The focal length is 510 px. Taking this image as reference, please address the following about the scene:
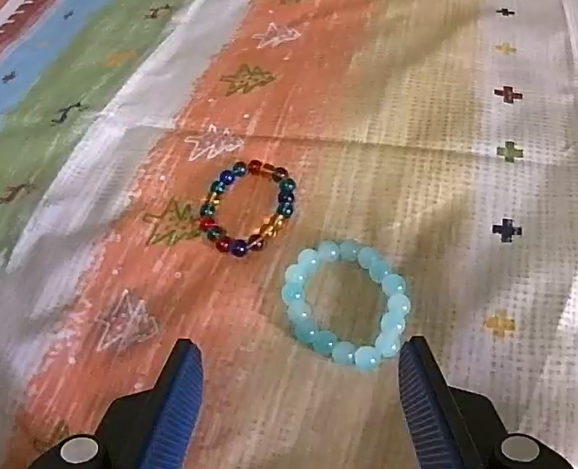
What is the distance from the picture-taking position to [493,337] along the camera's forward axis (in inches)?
8.82

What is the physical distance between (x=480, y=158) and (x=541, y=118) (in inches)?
2.34

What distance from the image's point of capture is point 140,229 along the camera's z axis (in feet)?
0.992

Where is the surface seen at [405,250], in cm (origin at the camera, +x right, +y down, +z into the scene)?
(6.1, 0.8, 26.3)

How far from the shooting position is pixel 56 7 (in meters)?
0.533

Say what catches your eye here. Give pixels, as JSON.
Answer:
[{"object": "pale blue bead bracelet", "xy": [346, 305]}]

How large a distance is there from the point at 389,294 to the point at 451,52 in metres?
0.206

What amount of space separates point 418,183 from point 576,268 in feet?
0.332

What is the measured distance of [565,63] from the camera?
327mm

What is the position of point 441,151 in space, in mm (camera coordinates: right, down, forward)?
(91, -50, 295)

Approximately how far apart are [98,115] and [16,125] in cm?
9.1

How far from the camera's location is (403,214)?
27.6 centimetres

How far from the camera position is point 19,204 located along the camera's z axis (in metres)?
0.332

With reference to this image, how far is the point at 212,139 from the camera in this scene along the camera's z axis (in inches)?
13.35

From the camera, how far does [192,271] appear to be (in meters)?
0.279

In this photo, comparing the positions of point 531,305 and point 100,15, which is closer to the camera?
point 531,305

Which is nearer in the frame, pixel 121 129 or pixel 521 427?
pixel 521 427

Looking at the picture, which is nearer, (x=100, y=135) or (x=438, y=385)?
(x=438, y=385)
